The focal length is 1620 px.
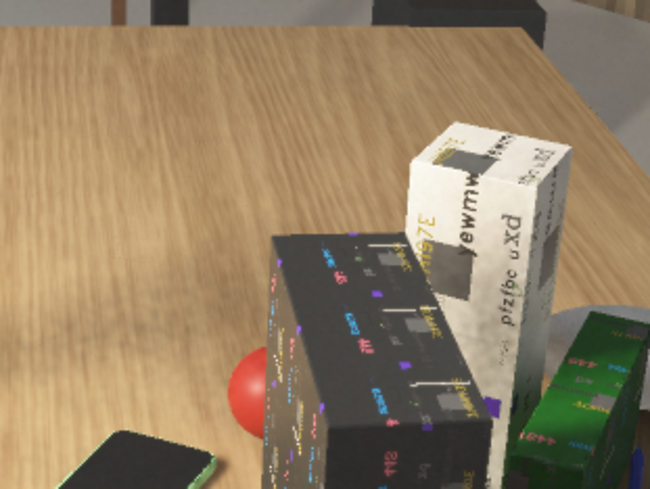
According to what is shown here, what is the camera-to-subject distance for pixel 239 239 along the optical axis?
1255mm

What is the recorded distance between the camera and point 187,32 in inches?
66.82

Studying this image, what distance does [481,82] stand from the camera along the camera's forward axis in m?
1.609

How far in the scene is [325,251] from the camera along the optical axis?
72.5 cm

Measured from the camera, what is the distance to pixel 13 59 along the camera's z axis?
62.73 inches

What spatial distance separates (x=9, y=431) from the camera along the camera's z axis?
3.258ft

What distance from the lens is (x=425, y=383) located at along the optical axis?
62.4cm
